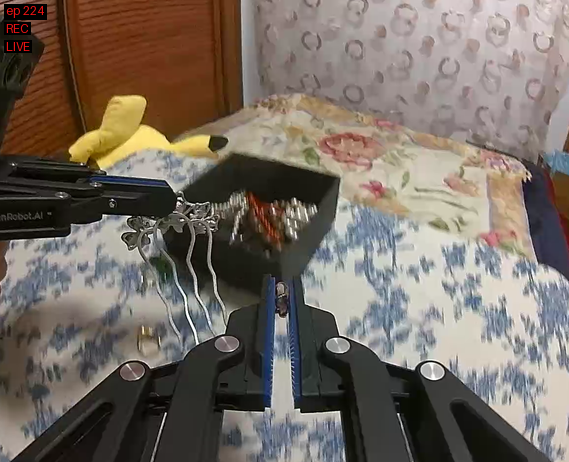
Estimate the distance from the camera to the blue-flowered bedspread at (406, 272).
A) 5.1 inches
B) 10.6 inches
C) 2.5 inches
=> B
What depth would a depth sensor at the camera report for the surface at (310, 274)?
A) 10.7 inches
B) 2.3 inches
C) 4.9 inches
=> A
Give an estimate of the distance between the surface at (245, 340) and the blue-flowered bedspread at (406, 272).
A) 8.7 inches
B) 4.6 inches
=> A
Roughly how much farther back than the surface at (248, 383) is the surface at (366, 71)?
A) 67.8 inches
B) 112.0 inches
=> A
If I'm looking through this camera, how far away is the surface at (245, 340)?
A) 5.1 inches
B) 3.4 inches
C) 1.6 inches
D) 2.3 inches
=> B
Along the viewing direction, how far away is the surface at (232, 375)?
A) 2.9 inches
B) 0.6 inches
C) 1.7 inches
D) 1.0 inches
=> A
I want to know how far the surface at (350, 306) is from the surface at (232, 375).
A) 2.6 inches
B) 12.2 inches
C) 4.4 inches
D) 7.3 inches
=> D
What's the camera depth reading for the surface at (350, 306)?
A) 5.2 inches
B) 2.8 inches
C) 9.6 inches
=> C
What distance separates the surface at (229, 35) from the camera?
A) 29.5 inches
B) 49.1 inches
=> B
